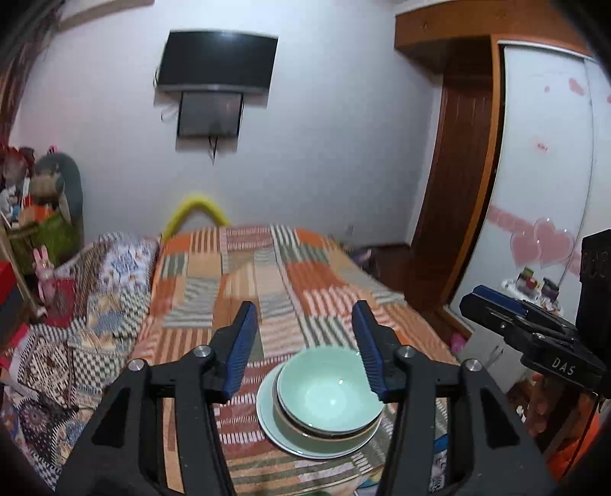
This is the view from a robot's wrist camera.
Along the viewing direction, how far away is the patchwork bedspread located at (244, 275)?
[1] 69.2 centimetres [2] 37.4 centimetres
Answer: 1
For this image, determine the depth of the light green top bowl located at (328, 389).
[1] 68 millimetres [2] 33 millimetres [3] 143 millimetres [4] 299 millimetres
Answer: 4
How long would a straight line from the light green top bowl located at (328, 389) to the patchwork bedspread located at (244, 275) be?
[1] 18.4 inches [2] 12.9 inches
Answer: 1
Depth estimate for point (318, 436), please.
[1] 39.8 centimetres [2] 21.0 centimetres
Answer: 2
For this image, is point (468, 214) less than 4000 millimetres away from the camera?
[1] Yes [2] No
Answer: 1
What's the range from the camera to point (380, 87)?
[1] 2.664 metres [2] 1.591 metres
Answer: 2
